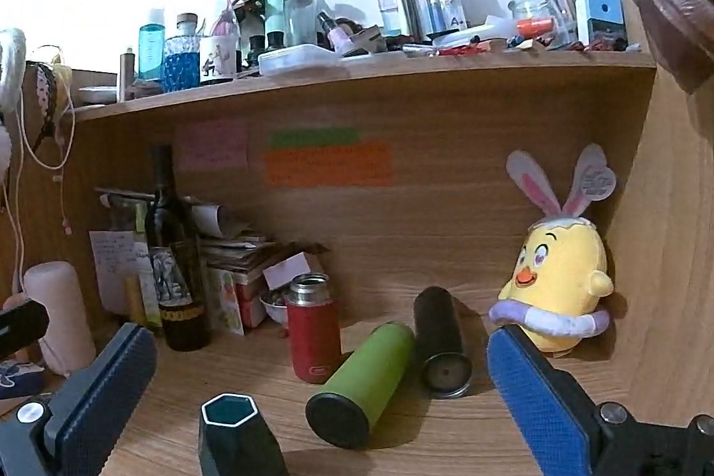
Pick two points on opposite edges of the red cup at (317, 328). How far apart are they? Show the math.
True span ≈ 5.8 cm
Edges: (289, 331), (339, 326)
Apparent span = √((339 − 289)² + (331 − 326)²) = 50 px
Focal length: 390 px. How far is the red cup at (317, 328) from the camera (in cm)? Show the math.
Depth = focal length × true span / apparent span = 390 × 5.8 / 50 = 45.2 cm
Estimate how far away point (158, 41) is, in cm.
54.2
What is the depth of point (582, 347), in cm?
42.8
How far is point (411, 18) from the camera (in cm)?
48.7
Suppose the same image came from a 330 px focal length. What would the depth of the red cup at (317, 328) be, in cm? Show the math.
Depth = focal length × true span / apparent span = 330 × 5.8 / 50 = 38.3 cm
